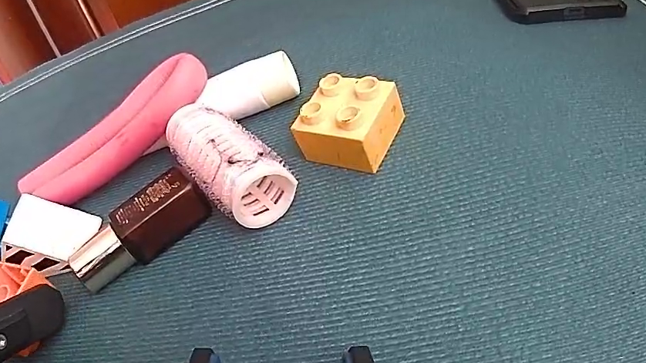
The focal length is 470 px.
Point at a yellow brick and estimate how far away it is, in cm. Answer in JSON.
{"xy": [350, 121], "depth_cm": 16.3}
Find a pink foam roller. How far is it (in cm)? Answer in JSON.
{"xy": [136, 124], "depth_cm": 20.8}
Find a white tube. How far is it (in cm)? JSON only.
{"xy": [247, 89], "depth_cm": 21.3}
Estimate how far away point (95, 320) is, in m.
0.173
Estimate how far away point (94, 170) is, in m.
0.213
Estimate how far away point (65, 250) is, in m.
0.196
